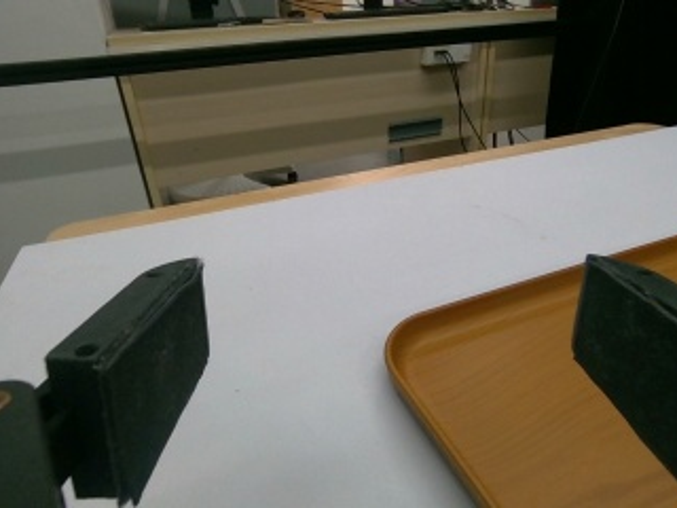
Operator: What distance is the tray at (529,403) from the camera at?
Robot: ~19.1 cm.
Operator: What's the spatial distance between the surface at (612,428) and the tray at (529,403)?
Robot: ~3.1 cm.
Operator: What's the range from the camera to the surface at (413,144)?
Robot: ~157.7 cm.
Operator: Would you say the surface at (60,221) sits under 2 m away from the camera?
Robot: Yes.
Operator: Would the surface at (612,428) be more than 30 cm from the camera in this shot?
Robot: No.
